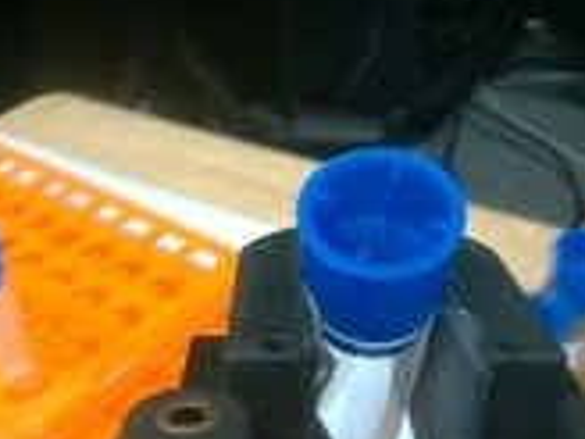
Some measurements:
Locate a blue cap with one point. If it isn't there, say "unknown". Answer: (379, 248)
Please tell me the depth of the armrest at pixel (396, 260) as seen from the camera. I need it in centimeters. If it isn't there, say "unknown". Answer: unknown
